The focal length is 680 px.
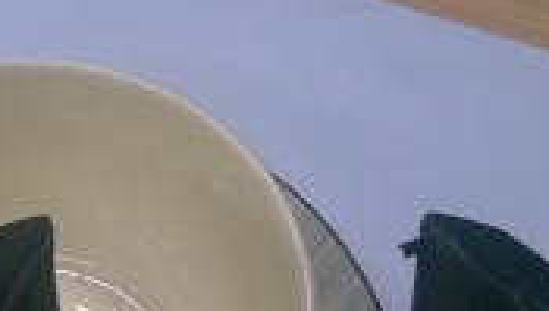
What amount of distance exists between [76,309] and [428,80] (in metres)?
0.16

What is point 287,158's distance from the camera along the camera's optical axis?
0.24 metres

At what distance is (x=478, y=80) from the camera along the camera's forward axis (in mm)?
280

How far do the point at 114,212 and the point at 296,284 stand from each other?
2.28 inches

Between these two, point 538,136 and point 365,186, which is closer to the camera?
point 365,186

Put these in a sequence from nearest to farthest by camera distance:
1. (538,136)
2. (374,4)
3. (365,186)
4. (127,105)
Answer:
1. (127,105)
2. (365,186)
3. (538,136)
4. (374,4)

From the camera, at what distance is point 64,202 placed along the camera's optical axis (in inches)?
6.59

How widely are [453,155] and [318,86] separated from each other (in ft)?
0.18

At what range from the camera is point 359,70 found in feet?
0.91

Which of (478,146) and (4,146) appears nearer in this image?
(4,146)

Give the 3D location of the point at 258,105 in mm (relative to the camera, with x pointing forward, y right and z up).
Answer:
(259, -7, 18)

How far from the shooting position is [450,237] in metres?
0.10

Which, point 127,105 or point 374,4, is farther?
point 374,4

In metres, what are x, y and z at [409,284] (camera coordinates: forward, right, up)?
(0.215, 0.041, -0.040)

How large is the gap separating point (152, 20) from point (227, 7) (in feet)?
0.11

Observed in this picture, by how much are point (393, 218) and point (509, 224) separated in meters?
0.04

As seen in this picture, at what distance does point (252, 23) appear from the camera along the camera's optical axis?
0.954ft

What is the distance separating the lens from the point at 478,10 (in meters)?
0.35

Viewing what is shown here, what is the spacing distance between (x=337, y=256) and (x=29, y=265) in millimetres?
108

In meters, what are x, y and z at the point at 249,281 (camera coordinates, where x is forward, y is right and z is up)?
(0.147, -0.006, -0.027)

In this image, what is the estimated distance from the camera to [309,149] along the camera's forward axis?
0.810 ft

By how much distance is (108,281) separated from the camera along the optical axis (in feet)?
0.59

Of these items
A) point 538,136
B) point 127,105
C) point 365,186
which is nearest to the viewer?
point 127,105
